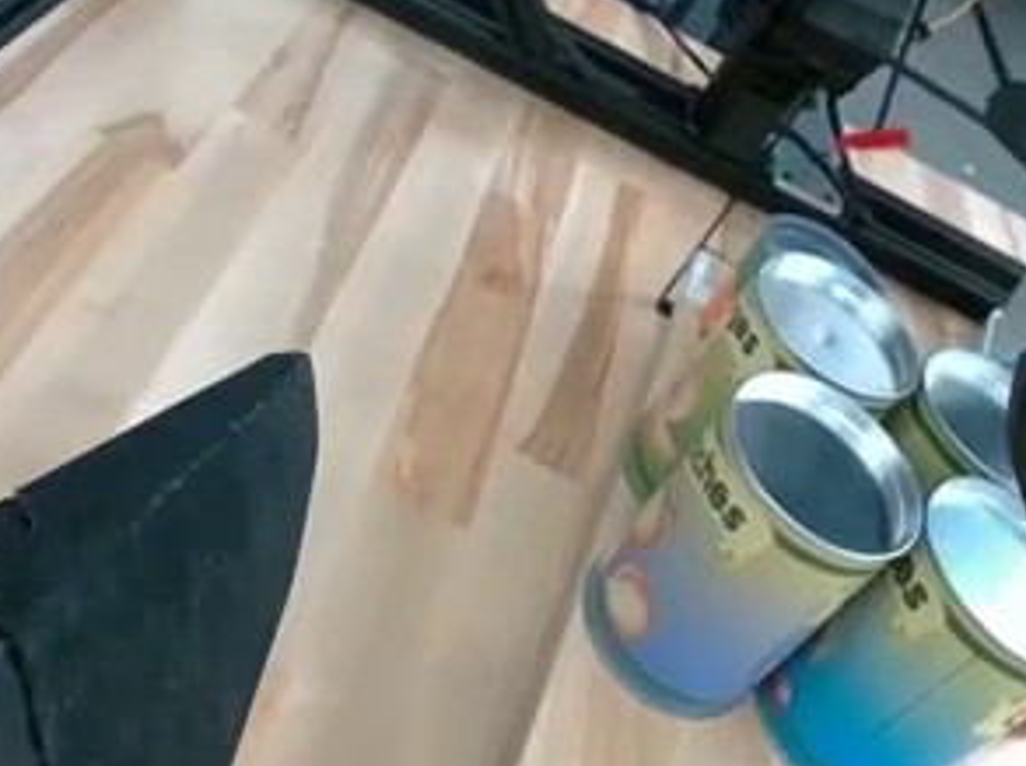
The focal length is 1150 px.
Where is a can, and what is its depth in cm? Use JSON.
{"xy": [782, 512], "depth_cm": 32.1}
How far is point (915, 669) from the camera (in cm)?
33.3
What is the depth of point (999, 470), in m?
0.38
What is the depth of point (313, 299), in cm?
48.6
